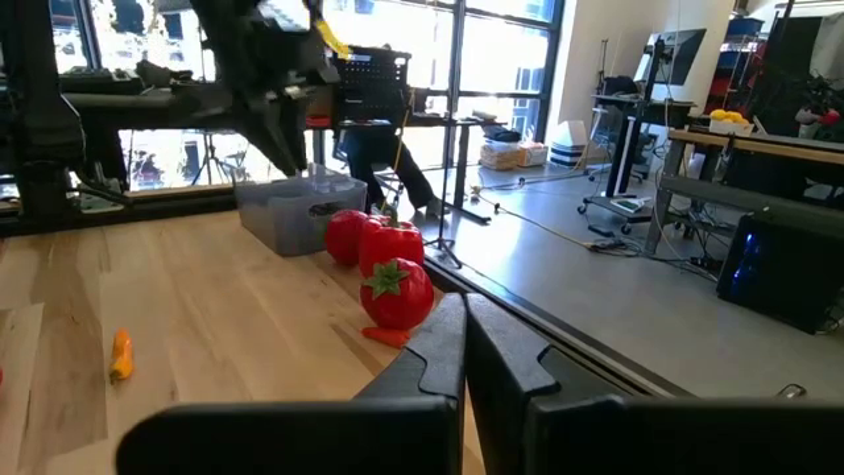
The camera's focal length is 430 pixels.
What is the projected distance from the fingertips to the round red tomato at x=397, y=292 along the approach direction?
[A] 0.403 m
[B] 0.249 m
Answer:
[B]
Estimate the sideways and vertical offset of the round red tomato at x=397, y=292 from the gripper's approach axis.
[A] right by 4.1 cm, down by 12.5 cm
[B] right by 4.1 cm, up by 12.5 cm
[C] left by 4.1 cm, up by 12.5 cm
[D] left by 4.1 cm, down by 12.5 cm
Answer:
[D]
